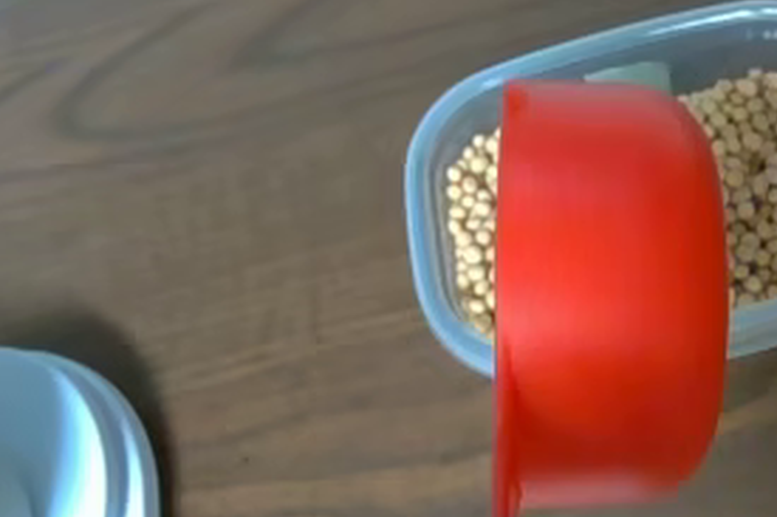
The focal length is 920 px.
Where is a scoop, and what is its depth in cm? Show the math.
Location: (614, 264)
Endpoints: (495, 349), (723, 353)
Size in pixels = √((723 - 495)² + (353 - 349)²) = 228 px
Actual size ≈ 2.6 cm
Depth = focal length × actual size / size in pixels = 920 × 2.6 / 228 = 10.5 cm
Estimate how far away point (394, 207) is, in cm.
39.9
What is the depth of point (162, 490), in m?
0.375
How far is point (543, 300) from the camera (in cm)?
9.7
